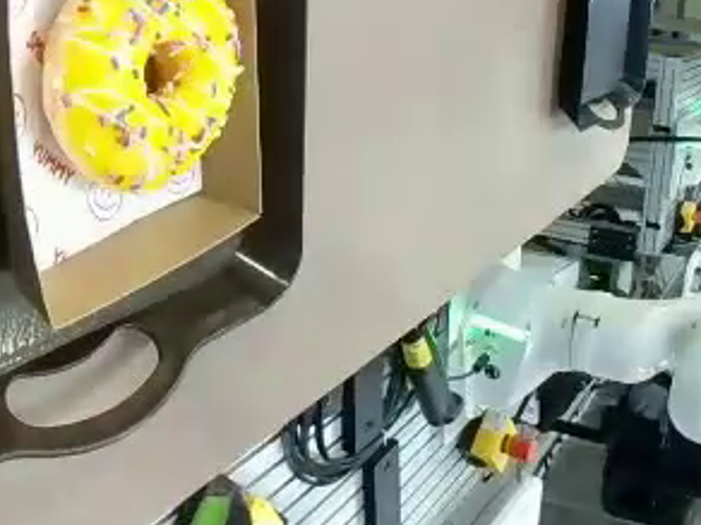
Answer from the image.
Seen from the camera, the spot at pixel (687,315) lies further off than the spot at pixel (282,274) by about 60.9 centimeters.
The straight-line distance between the spot at pixel (286,389) and the spot at pixel (282,274) is 10.3 centimeters.
The spot at pixel (541,315) and the spot at pixel (608,322) sit about 8.8 centimeters from each other.
